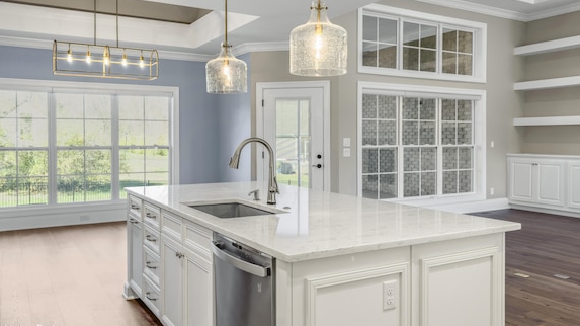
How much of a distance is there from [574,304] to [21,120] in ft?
22.0

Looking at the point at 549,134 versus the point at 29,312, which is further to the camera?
the point at 549,134

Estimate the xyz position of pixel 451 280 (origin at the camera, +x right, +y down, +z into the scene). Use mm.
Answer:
(711, 518, 2085)

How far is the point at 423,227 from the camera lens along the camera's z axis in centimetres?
216

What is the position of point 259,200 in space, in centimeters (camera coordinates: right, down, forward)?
(-20, 25, 312)

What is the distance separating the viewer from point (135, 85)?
715 centimetres

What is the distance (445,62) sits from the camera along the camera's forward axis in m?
7.32

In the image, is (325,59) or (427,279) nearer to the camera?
(427,279)

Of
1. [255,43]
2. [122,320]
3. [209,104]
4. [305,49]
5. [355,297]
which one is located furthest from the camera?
[209,104]

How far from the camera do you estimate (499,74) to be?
7803 mm

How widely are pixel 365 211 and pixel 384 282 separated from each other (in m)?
0.74

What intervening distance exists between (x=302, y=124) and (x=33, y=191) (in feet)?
12.6

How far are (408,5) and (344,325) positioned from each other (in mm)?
5961

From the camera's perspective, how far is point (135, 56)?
7.03 meters

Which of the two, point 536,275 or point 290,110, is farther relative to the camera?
point 290,110

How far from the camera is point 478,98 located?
7614 mm

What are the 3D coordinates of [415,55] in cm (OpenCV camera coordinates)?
(186, -160, 704)

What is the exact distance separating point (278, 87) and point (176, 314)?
13.9 feet

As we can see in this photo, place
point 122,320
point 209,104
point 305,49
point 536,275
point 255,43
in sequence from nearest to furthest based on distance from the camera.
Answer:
point 305,49 → point 122,320 → point 536,275 → point 255,43 → point 209,104

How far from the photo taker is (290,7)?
4938mm

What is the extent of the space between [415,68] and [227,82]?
14.5 ft

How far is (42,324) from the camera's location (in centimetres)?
318

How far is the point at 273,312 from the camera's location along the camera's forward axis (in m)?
1.80
